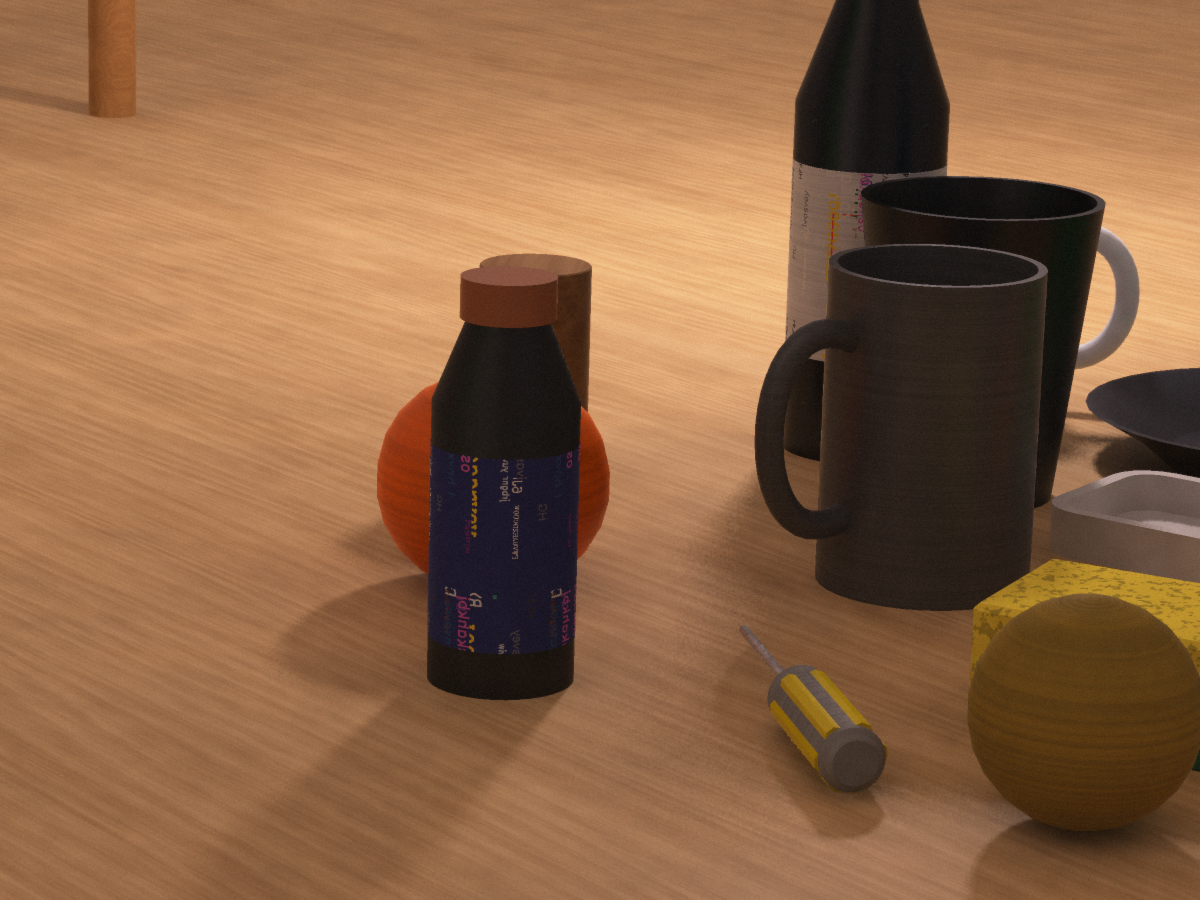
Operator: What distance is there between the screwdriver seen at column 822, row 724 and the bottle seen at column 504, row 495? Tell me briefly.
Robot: Roughly 12.8 centimetres in a straight line.
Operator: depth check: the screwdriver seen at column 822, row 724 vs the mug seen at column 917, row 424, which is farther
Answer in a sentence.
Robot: The mug is further away.
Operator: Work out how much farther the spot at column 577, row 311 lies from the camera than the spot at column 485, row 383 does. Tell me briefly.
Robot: 24.9 centimetres.
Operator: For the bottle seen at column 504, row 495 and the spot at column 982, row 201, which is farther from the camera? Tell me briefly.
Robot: Probably the spot at column 982, row 201.
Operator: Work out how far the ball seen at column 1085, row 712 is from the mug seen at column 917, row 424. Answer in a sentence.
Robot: I'd say 24.2 centimetres.
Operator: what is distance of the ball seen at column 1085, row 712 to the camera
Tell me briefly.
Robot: Looks like 100.9 centimetres.
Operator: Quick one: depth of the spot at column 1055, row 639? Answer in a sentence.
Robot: It's about 102.0 centimetres away.
